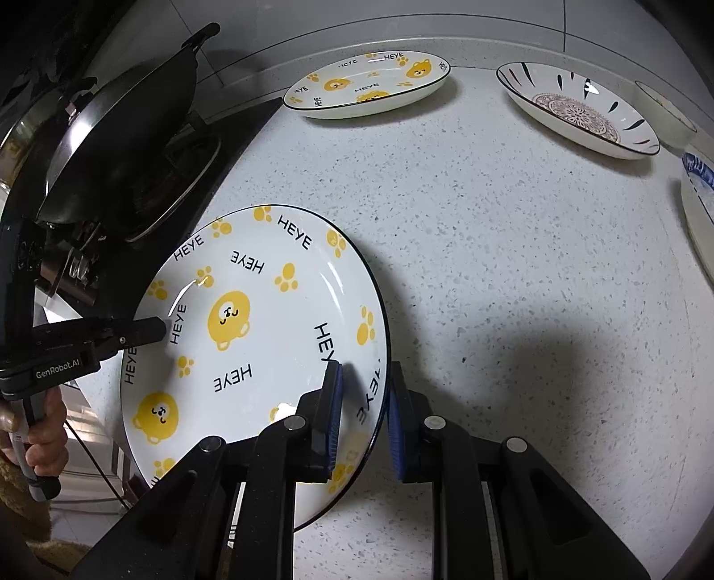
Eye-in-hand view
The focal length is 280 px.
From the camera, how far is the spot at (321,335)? approx. 5.7 in
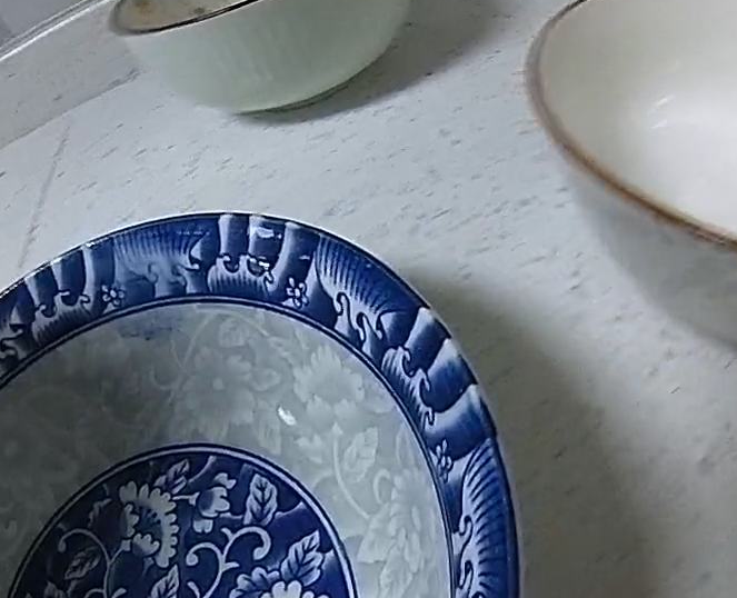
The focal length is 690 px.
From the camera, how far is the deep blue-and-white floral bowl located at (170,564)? approx. 5.8 in
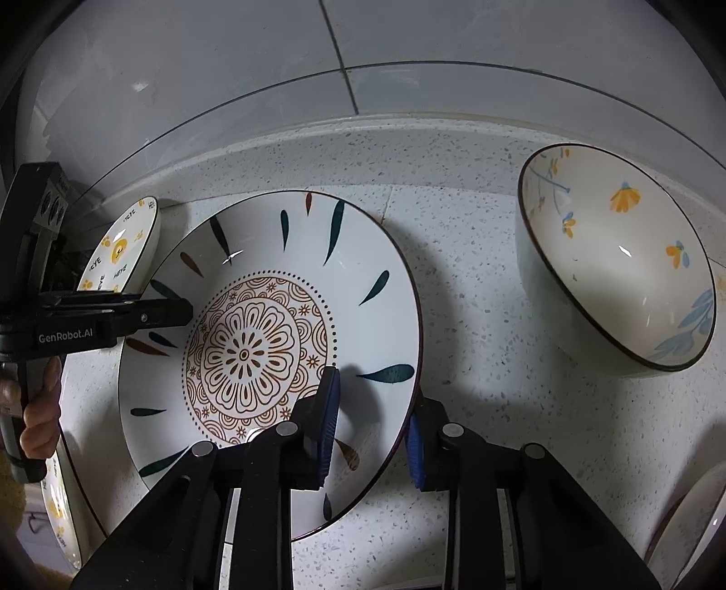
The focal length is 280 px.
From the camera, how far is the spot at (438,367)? approx. 4.8 in
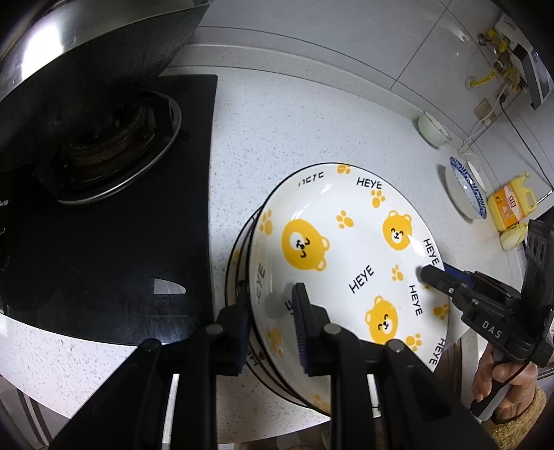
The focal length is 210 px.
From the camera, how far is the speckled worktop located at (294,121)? approx. 11.3 in
